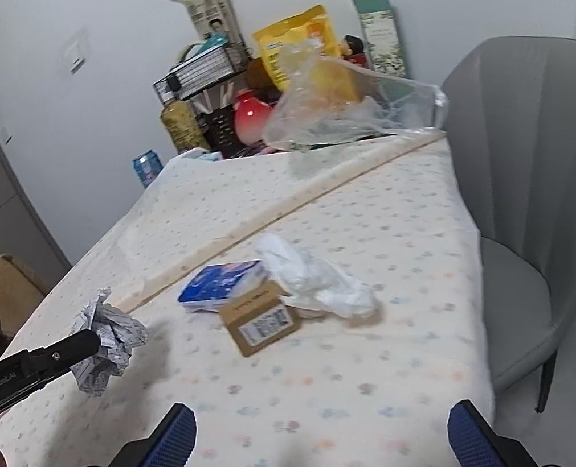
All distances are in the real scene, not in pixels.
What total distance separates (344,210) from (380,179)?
7.8cm

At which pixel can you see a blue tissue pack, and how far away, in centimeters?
(220, 285), 28.3 centimeters

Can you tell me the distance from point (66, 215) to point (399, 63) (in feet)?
5.327

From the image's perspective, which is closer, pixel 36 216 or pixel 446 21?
pixel 446 21

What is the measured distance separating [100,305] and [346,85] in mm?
469

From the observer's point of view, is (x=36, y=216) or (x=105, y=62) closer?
(x=105, y=62)

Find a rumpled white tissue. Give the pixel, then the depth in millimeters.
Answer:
(320,282), 225 millimeters

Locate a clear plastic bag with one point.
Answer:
[337,111]

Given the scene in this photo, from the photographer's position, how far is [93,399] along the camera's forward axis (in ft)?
0.841

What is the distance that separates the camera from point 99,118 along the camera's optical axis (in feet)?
3.950

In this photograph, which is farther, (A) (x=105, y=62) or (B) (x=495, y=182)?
(A) (x=105, y=62)

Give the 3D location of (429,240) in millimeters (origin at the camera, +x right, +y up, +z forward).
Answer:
(117, -3, 275)

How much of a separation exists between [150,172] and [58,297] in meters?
0.361

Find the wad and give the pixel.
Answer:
(106,339)

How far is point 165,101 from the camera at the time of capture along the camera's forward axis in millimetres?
857

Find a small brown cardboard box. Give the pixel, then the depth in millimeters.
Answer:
(263, 319), 228 millimeters

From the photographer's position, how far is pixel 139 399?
0.235 meters

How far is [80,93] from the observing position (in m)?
1.161

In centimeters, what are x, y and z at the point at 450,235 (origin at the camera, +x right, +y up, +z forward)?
(13.5, 0.3, 27.2)

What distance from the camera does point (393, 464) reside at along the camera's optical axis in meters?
0.132

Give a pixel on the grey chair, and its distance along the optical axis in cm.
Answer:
(536, 191), 54.1 cm

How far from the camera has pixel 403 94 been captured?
47.0 centimetres

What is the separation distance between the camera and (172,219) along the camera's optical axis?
57.3cm
